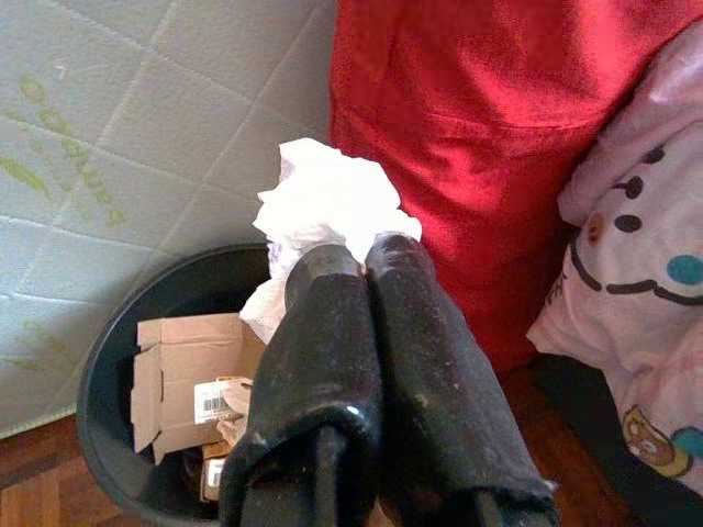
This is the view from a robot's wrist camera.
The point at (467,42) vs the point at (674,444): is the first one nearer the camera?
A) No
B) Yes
B
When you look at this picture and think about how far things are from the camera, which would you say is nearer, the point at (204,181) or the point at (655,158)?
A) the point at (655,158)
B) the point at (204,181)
A
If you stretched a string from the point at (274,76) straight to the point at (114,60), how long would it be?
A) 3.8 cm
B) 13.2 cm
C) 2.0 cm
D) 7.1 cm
B
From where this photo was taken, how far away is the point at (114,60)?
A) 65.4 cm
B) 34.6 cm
B
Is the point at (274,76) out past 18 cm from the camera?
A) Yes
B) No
A
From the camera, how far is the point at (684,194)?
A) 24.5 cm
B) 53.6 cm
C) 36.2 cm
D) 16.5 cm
C
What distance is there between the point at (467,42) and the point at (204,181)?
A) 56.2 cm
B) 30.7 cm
B
